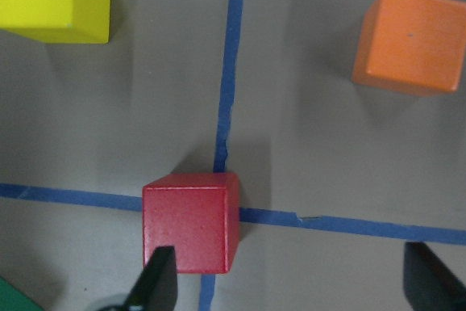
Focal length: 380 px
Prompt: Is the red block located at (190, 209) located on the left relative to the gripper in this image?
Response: Yes

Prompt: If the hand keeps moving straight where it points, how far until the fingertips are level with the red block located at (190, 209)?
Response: 0.048m

